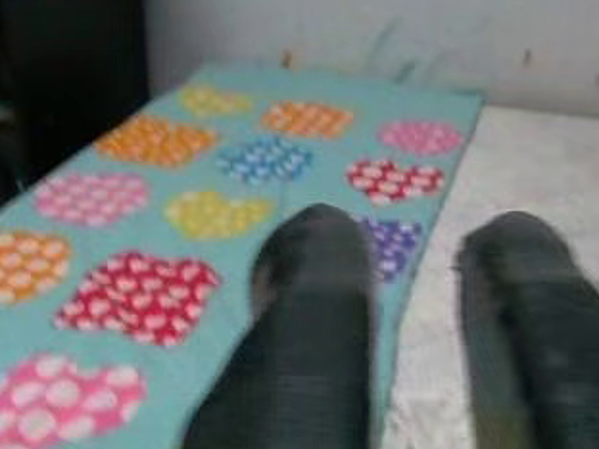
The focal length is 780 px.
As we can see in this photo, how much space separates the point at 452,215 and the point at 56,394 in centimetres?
49.9

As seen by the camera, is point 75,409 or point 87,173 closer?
point 75,409

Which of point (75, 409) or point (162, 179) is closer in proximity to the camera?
point (75, 409)

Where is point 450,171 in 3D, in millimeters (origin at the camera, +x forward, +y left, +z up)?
(1026, -202, 70)

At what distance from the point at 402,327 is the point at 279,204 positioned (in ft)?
0.879

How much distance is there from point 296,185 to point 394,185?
0.125 metres

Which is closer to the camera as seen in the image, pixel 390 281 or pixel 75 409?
pixel 75 409

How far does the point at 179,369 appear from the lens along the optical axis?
0.662 metres

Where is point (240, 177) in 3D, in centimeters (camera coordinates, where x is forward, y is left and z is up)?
(99.1, 7.3, 5.9)

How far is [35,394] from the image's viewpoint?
0.632 m

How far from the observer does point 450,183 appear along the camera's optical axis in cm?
100.1

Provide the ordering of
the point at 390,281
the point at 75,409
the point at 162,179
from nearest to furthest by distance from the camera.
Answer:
the point at 75,409
the point at 390,281
the point at 162,179

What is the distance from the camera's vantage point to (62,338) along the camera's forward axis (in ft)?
2.291

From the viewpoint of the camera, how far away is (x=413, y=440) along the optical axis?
0.593m

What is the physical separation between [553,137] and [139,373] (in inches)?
30.30

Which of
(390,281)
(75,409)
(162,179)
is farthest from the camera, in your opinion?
(162,179)

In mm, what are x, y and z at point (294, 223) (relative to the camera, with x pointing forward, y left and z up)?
(108, 1, 0)

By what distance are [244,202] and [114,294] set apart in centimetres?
22.8

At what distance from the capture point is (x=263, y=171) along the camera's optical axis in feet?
3.313

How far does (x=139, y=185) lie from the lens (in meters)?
0.965

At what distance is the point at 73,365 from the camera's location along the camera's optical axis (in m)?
0.666

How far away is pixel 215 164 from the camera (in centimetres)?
102.8

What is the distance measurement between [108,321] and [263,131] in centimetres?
47.6
